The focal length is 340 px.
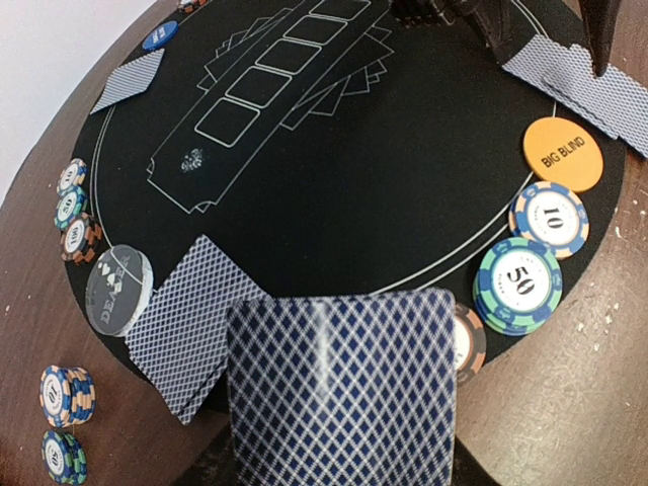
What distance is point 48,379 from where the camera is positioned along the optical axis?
16.6 centimetres

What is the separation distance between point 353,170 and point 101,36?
1.502 feet

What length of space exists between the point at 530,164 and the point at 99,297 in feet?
0.892

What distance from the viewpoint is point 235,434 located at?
0.228ft

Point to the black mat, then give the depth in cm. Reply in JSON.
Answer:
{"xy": [385, 172], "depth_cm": 17.5}

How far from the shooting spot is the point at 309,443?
0.068 meters

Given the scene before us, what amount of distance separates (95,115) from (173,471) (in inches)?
13.45

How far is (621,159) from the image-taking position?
0.469ft

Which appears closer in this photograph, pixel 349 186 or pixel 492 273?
pixel 492 273

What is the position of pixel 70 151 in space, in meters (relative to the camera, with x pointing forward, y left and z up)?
(0.281, 0.283, 0.109)

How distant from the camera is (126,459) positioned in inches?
6.31

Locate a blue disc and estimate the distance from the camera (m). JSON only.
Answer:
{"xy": [159, 35], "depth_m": 0.298}

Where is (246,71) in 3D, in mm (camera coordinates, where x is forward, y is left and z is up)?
(233, 67, 141)

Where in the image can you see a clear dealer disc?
(119, 289)

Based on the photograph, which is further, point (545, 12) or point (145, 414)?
point (545, 12)

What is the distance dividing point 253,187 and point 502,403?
173 millimetres

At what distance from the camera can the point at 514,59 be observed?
179mm

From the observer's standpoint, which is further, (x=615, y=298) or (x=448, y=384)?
(x=615, y=298)

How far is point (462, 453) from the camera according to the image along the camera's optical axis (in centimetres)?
6.7

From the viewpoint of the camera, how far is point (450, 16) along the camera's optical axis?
0.319ft
